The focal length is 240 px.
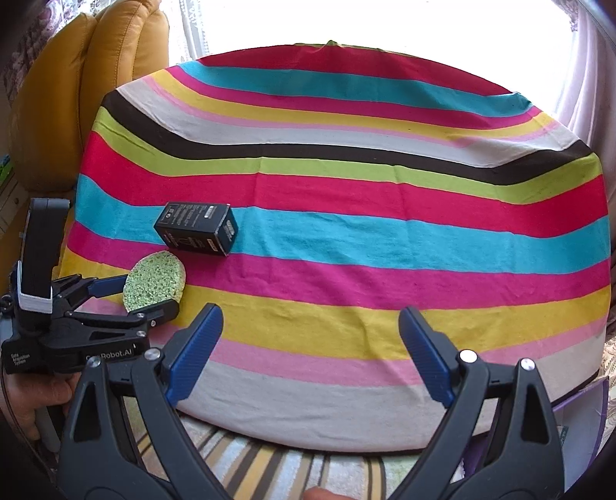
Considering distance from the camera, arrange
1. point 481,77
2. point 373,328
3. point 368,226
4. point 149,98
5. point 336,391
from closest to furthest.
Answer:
point 336,391 < point 373,328 < point 368,226 < point 149,98 < point 481,77

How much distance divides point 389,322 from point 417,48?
555 millimetres

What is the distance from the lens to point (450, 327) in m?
0.176

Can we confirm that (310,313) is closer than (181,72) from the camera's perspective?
Yes

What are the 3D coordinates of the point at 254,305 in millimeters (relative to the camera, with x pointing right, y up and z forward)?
(-50, -58, 199)

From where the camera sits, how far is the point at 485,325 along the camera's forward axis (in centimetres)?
17.3

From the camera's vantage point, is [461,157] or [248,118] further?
[248,118]

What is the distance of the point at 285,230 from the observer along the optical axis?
0.816 ft

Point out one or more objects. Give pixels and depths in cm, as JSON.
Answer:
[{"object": "striped cloth", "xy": [347, 231], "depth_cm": 24.6}]

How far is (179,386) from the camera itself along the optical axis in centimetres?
6.1

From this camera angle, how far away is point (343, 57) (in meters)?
0.383

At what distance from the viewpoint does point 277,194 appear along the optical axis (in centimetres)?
28.4

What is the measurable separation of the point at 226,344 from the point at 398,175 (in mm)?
291

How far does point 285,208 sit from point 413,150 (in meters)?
0.242

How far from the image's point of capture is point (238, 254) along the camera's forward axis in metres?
0.231

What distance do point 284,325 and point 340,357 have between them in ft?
0.174

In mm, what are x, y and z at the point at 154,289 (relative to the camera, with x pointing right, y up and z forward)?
(-145, -46, 180)

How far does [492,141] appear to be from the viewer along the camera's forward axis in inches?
12.58
